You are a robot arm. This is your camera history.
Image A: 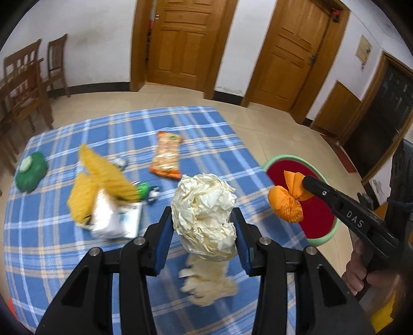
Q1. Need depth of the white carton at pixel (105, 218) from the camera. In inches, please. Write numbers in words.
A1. six inches

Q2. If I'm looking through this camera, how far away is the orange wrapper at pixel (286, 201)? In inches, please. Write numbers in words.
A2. seven inches

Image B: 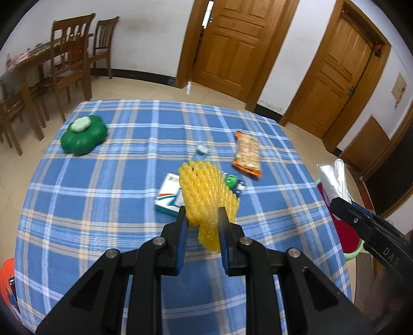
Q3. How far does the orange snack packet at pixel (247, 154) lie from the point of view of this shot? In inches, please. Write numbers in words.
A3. eleven inches

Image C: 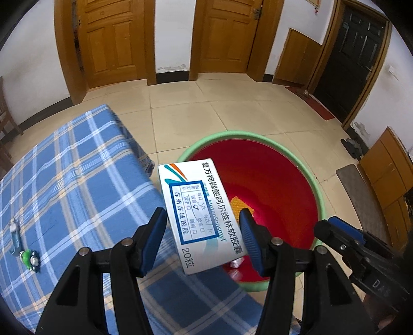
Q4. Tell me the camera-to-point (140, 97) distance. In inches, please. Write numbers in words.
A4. fifty-one inches

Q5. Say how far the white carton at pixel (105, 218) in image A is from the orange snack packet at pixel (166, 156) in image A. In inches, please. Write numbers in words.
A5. six inches

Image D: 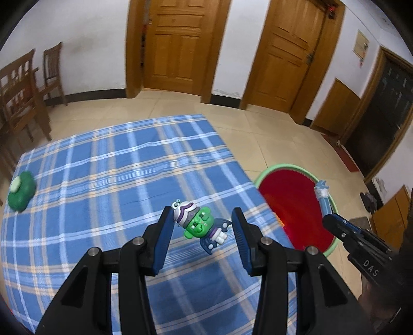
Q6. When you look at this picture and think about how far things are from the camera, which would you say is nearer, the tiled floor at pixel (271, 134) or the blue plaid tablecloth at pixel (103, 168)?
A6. the blue plaid tablecloth

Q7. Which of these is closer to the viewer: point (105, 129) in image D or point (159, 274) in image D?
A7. point (159, 274) in image D

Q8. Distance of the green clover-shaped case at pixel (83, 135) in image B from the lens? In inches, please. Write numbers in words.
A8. eight inches

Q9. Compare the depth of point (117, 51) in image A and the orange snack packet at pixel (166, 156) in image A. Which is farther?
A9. point (117, 51) in image A

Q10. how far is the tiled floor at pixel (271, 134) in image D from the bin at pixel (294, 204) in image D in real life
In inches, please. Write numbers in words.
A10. fifty inches

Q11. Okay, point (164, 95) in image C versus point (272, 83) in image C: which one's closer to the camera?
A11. point (164, 95) in image C

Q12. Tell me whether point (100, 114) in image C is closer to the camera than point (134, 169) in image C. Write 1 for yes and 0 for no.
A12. 0

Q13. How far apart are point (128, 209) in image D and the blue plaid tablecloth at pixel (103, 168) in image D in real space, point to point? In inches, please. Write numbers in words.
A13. four inches

